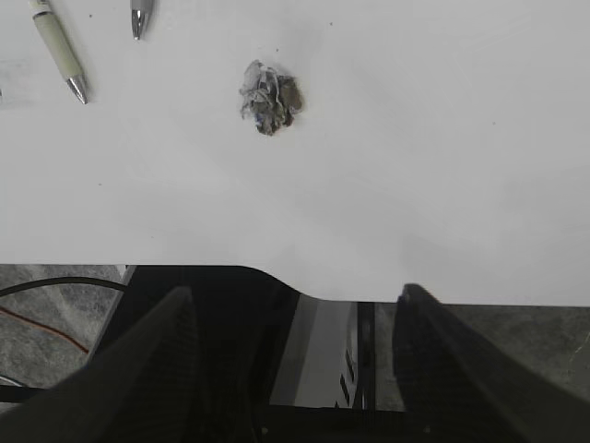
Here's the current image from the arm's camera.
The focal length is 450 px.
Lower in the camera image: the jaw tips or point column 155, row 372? point column 155, row 372
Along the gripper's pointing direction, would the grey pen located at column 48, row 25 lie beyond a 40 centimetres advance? no
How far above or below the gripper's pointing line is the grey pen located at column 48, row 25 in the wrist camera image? up by 5.8 centimetres
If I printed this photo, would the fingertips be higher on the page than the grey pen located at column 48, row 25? no
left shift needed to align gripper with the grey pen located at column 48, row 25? yes
